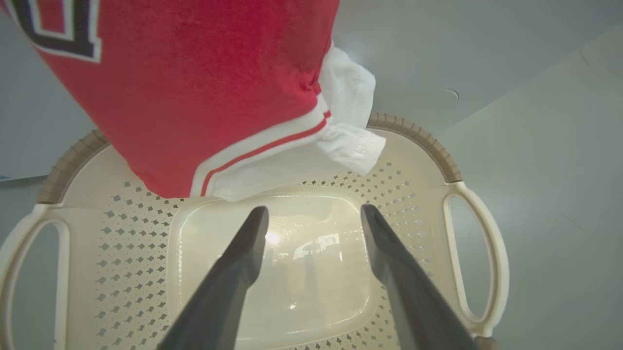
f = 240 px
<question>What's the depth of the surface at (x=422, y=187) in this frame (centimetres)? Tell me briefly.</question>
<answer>The distance between the lens and the surface at (x=422, y=187) is 17.0 centimetres.</answer>
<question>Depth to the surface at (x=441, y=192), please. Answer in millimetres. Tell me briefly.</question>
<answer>Relative to the camera, the surface at (x=441, y=192) sits at a depth of 160 millimetres.</answer>
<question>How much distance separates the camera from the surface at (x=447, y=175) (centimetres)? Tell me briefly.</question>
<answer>The surface at (x=447, y=175) appears at a camera distance of 15.3 centimetres.</answer>
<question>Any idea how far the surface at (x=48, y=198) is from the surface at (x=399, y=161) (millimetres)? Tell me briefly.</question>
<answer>The surface at (x=48, y=198) and the surface at (x=399, y=161) are 207 millimetres apart.</answer>
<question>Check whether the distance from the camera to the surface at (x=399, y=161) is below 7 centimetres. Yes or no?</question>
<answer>No</answer>
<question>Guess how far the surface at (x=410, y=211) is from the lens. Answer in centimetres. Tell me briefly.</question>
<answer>From where the picture was taken, the surface at (x=410, y=211) is about 18.1 centimetres away.</answer>
